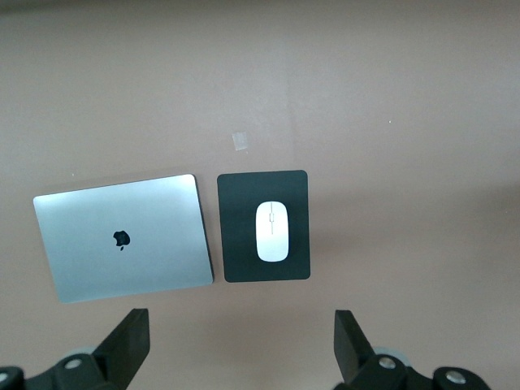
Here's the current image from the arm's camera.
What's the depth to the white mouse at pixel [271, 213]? 23 in
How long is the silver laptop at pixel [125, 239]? 12 in
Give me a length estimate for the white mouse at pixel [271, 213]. 4 in
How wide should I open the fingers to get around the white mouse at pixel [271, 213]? 2 in
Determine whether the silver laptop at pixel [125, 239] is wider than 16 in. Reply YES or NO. NO
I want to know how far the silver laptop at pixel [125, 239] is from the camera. 23 in
